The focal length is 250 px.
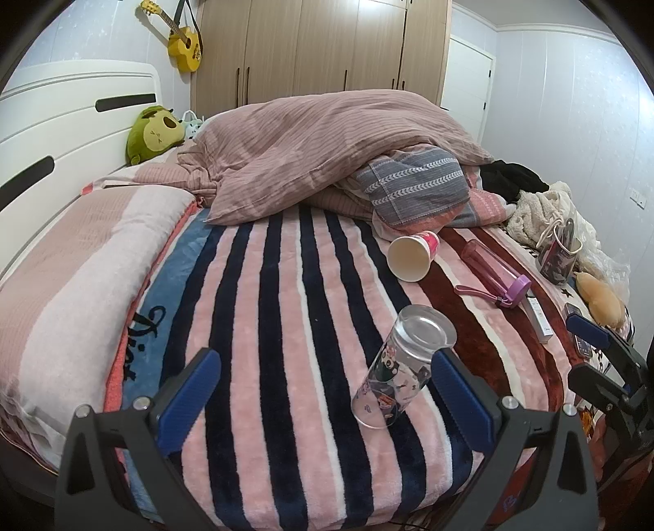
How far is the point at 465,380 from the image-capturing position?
0.077m

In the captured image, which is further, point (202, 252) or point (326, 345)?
point (202, 252)

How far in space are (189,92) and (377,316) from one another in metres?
2.234

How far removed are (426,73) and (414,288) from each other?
2.263 metres

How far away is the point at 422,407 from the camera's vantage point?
262 millimetres

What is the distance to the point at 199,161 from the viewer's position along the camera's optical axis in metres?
0.665

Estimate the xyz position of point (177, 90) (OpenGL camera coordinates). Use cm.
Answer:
(-108.4, 136.1, -120.7)

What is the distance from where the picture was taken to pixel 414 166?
50.6 cm

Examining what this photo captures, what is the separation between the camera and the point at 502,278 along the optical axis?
0.429 m

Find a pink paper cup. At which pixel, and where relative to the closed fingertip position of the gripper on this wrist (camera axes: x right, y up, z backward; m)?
(413,255), offset (0.152, 0.072, -0.284)

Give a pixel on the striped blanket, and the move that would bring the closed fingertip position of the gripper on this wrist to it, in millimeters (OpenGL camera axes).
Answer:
(286, 327), offset (-54, -36, -211)

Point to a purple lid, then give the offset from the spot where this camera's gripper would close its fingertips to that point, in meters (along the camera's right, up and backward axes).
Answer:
(518, 291), offset (0.362, 0.007, -0.239)

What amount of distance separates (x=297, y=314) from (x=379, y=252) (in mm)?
239

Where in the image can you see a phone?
(583,349)

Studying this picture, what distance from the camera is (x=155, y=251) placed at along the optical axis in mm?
386

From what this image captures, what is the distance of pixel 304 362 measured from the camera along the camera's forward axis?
30.2cm

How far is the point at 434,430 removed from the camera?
0.237 meters

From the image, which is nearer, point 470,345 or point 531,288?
point 470,345

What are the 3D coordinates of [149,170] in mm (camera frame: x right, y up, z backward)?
(-539, 325, -576)

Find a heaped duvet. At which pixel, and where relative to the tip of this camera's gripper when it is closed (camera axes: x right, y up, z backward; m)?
(327, 155), offset (0.005, 0.322, -0.414)

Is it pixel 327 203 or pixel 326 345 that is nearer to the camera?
pixel 326 345

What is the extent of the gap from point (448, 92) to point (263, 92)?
210.1cm
